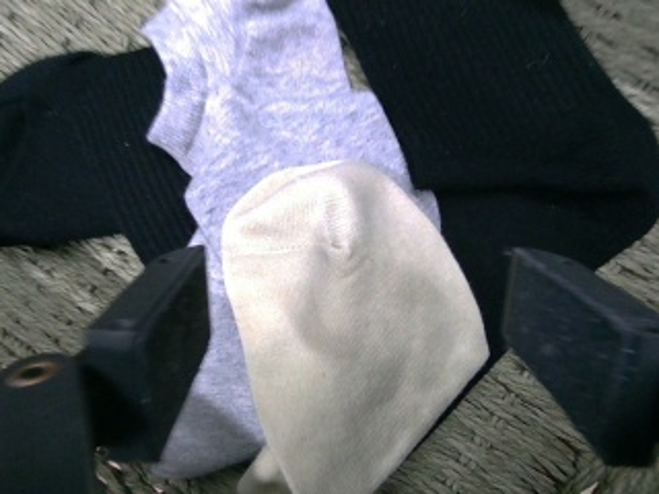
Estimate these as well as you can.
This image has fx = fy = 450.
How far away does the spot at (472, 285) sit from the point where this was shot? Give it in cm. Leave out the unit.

15.5

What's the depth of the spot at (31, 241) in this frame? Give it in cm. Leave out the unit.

16.7

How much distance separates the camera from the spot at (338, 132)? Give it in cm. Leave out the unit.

15.6

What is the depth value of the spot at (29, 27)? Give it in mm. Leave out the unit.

183

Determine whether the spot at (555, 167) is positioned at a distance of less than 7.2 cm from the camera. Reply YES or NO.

NO

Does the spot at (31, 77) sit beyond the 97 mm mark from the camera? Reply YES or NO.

YES

